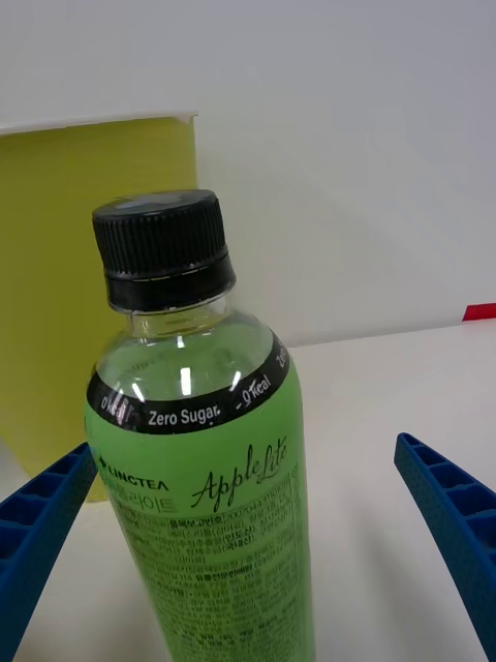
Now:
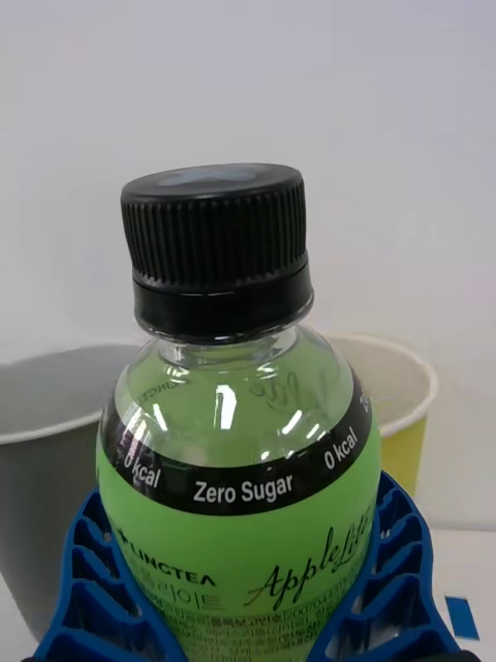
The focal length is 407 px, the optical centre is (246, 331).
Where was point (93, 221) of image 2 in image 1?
out of view
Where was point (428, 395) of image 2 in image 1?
[173, 114]
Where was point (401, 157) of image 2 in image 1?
out of view
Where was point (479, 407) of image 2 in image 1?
[292, 203]
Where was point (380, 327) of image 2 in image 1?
[167, 105]
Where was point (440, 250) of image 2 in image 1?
out of view
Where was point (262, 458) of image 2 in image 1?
moved
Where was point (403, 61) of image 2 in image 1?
out of view
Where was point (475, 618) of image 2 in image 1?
hidden
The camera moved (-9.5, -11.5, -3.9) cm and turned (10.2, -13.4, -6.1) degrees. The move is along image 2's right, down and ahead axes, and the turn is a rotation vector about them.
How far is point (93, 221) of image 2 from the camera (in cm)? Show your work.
Same point in image 1: out of view, so can't triangulate
Estimated depth ≈ 39.7 cm
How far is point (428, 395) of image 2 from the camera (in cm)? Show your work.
Same point in image 1: (173, 114)
Lens distortion: small
With the camera's turn undone = (173, 114) rotated by (-10.2, 13.4, 6.1) degrees = (289, 200)
Shift in y = 200 − 395 = -195 px
Pixels from centre = 200 − 331 = -131 px
Depth = (focal length × move down − pixels from centre × move ahead) ÷ shift = (407 × (-11.5) − (-131) × (-3.9)) ÷ (-195) = (-4680.5 − 510.9) ÷ (-195) = -5191.4 ÷ (-195) = 26.6 cm
